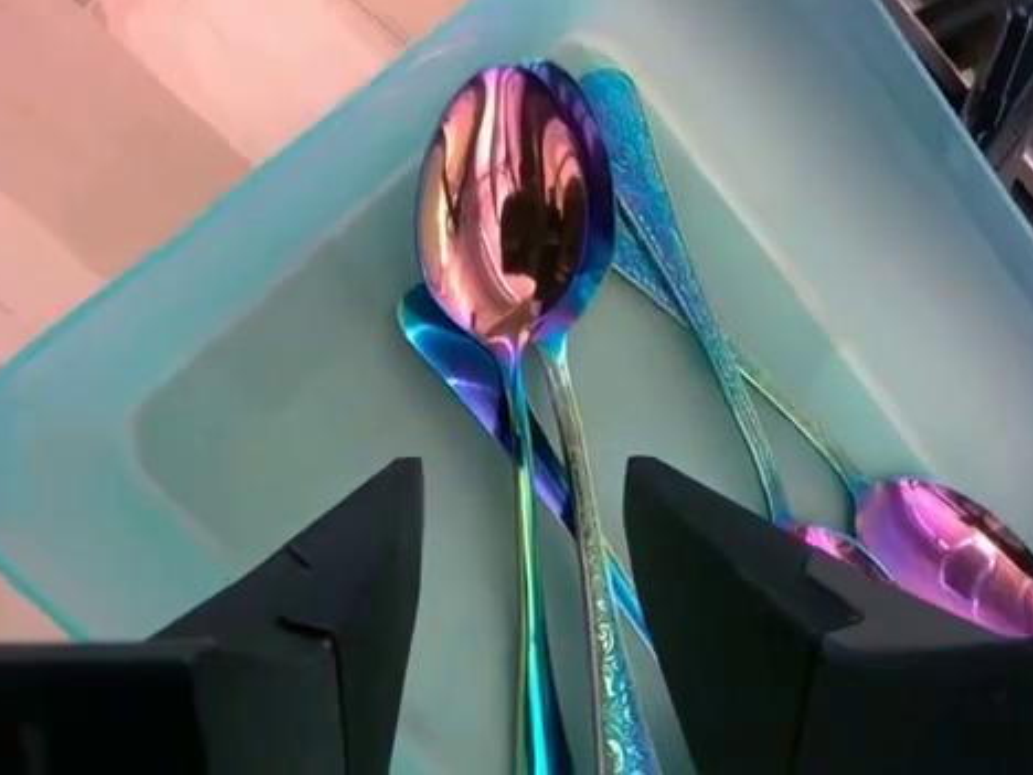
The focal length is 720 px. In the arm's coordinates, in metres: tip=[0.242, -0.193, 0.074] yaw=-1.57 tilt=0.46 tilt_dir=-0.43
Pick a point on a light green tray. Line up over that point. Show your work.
Light green tray: pixel (213, 422)
Going straight down, the gripper lands at: (451, 467)
Gap right in the image ≈ -0.059 m
Gap up in the image ≈ 0.011 m
Image right, in the arm's axes = (cos(yaw), sin(yaw)) = (cos(-1.57), sin(-1.57)) = (0.001, -1.000)
Image up, in the arm's axes = (-sin(yaw), cos(yaw)) = (1.000, 0.001)
Move = gap right · image right + gap up · image up = -0.059 · (0.001, -1.000) + 0.011 · (1.000, 0.001) = (0.011, 0.059) m
Target = tip + move = (0.242, -0.193) + (0.011, 0.059) = (0.253, -0.134) m
Length of the move = √(0.011² + 0.059²) = 0.060 m
Lined up before moving (within 0.02 m)? 0.060 ≥ 0.02, so no
